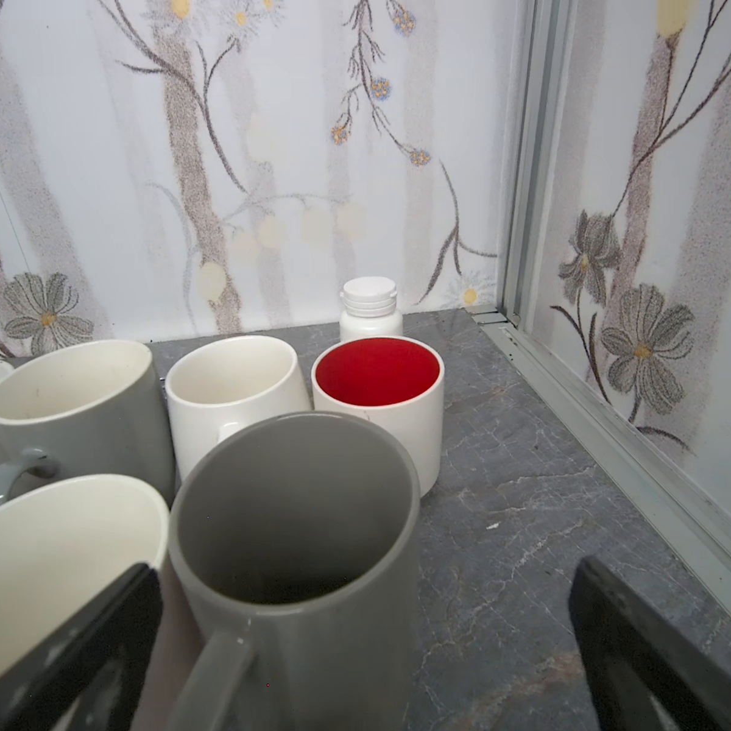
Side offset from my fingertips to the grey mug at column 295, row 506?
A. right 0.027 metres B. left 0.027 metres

B

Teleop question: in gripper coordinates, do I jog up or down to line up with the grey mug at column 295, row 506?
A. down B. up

A

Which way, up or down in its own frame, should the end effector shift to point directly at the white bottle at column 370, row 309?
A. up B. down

B

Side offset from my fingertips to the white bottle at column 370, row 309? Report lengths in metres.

right 0.010 metres

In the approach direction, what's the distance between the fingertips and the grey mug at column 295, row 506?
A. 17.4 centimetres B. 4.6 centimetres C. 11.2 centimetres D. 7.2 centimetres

D

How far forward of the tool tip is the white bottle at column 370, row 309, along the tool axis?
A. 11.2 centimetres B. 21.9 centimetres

B

